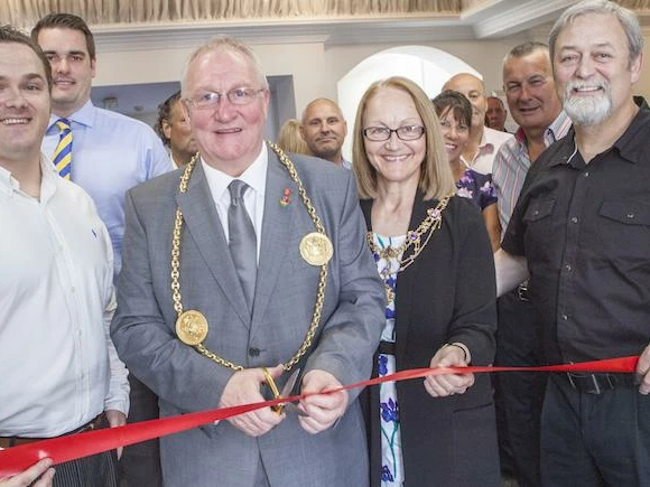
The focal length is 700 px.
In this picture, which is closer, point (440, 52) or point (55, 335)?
point (55, 335)

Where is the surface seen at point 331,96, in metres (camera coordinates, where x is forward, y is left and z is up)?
(7.69, -0.06, 1.62)

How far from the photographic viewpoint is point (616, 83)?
2.14 metres

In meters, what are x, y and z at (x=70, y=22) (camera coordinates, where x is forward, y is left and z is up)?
(2.75, 1.03, 0.89)

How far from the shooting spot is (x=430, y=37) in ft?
26.1

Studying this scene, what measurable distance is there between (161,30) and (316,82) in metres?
1.70

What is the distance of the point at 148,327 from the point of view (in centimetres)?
174

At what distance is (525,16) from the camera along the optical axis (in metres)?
7.24

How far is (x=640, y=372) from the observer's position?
190cm

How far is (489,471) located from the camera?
6.95 feet

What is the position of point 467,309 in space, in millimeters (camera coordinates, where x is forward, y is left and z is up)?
(2143, -431, -201)

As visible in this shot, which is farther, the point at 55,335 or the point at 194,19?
the point at 194,19

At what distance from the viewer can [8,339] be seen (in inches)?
65.1

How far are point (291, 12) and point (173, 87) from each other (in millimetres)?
1609

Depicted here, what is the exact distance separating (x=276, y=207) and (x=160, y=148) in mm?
1345

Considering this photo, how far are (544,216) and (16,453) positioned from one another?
5.42ft

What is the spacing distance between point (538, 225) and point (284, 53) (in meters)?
5.60

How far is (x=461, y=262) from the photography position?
217 centimetres

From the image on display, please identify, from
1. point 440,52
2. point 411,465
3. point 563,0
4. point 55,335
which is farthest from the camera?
point 440,52

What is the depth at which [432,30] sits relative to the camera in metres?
7.89

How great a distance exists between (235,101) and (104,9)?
576cm

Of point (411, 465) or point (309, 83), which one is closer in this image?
point (411, 465)

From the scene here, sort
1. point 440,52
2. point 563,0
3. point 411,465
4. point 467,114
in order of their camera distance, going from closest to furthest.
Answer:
point 411,465
point 467,114
point 563,0
point 440,52
